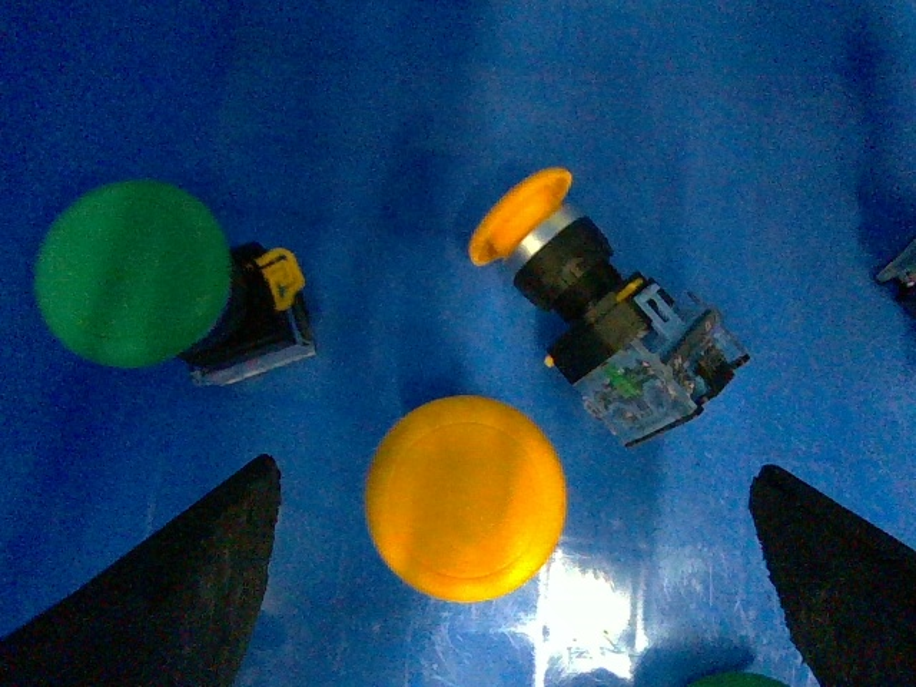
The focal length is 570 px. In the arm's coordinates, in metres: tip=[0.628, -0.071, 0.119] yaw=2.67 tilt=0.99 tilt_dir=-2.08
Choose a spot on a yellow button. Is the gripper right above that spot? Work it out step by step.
Yellow button: at (465, 487)
Spot straight below the gripper: (501, 478)
Error right in the picture: about -0.006 m
Error up in the picture: about -0.001 m
Picture right, in the arm's axes = (cos(yaw), sin(yaw)) = (cos(2.67), sin(2.67)) = (-0.891, 0.454)
Picture up, in the arm's axes = (-sin(yaw), cos(yaw)) = (-0.454, -0.891)
Move = error right * picture right + error up * picture up = -0.006 * (-0.891, 0.454) + (-0.001) * (-0.454, -0.891) = (0.006, -0.002) m
New position = tip + move = (0.628, -0.071) + (0.006, -0.002) = (0.634, -0.073) m
Distance to move = sqrt(0.006^2 + (-0.002)^2) = 0.006 m
Lined up (within 0.02 m)? 0.006 < 0.02, so yes
